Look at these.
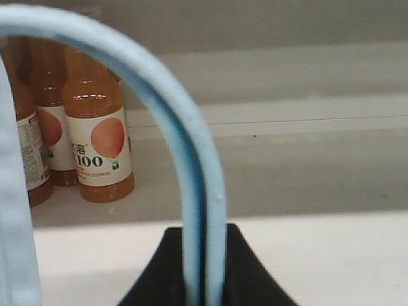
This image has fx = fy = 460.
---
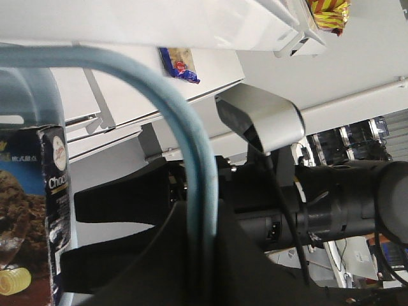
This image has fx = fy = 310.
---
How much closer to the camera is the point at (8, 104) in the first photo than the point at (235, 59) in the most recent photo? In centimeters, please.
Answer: 102 centimeters
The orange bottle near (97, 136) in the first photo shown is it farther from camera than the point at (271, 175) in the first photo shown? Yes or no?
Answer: No
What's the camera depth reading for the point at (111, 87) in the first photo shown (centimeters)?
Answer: 47 centimeters
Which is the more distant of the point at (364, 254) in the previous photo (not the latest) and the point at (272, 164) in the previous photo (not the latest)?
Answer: The point at (272, 164) in the previous photo (not the latest)
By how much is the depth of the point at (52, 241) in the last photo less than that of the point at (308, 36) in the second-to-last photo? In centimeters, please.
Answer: 40 centimeters
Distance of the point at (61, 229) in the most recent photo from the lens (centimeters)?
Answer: 22 centimeters
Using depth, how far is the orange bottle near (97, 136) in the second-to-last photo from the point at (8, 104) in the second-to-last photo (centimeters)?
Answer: 25 centimeters
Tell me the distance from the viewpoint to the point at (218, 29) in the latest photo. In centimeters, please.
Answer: 26 centimeters
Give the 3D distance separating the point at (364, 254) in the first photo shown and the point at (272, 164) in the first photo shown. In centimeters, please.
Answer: 19 centimeters
